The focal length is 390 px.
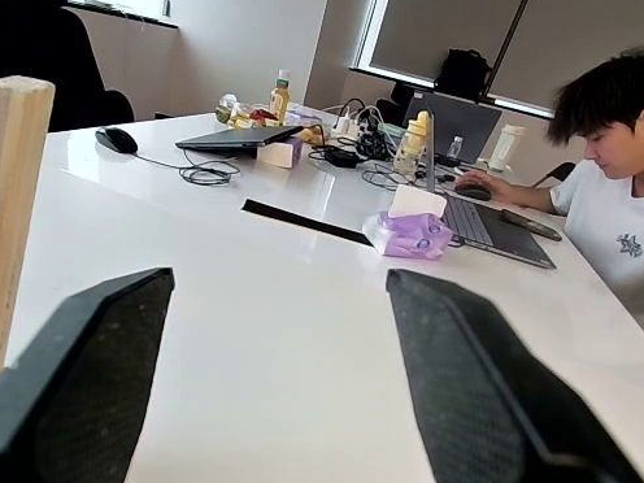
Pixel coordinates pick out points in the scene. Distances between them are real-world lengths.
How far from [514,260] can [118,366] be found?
0.817 m

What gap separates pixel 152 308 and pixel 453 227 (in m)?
0.819

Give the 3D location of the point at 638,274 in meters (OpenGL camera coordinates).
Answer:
(0.626, -0.067, -0.823)

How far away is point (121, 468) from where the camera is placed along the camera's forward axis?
71 mm

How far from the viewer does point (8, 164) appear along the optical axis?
131 millimetres

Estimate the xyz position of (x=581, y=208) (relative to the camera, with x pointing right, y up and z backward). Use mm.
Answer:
(618, 78, -993)

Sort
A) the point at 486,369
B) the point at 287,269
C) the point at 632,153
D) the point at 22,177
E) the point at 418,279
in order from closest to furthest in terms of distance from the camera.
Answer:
the point at 486,369 < the point at 418,279 < the point at 22,177 < the point at 287,269 < the point at 632,153

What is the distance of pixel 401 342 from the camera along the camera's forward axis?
97 millimetres

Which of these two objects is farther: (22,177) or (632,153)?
(632,153)

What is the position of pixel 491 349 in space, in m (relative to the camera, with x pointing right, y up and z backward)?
(0.027, -0.018, -0.065)

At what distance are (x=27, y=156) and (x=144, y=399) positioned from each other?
0.356 ft

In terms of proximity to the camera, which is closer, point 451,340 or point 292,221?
point 451,340

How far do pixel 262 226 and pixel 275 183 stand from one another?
0.221m

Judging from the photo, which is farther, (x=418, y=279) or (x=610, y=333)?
(x=610, y=333)

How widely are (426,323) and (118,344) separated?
0.199ft

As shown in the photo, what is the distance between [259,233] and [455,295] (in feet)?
1.784

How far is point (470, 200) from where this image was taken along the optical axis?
1093 mm

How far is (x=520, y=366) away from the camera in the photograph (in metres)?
0.063

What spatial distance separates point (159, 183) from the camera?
68.1 cm

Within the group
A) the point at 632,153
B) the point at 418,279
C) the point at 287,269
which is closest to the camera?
the point at 418,279

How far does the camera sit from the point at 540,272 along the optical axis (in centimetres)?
76.4

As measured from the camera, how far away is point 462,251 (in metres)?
0.754

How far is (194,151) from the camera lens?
89.2cm
